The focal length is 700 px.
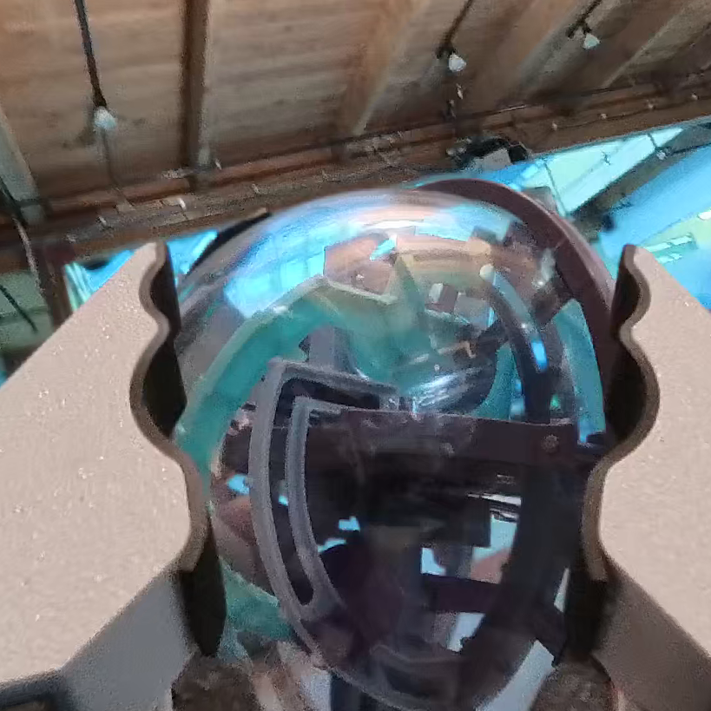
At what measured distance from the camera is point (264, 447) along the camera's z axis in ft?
0.49

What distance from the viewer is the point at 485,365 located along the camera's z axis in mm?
151

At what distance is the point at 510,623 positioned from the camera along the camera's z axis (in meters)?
0.15

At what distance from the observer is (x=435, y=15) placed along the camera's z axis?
4.62 meters

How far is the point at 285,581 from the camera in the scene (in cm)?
14.6

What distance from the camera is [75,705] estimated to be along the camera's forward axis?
67 millimetres

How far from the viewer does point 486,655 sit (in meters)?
0.15
